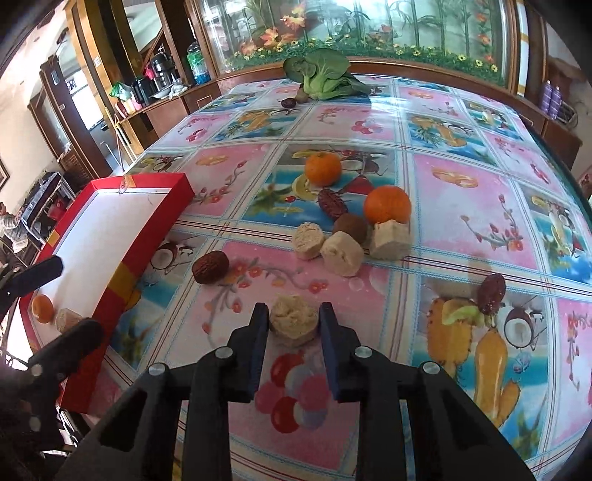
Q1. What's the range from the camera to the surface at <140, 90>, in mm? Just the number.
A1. 1003

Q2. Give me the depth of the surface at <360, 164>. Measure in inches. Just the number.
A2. 8

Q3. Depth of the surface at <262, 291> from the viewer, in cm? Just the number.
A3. 14

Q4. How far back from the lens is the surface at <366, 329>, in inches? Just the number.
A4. 5

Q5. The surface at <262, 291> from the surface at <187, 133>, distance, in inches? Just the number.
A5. 14

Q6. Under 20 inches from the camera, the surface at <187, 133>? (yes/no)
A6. Yes.

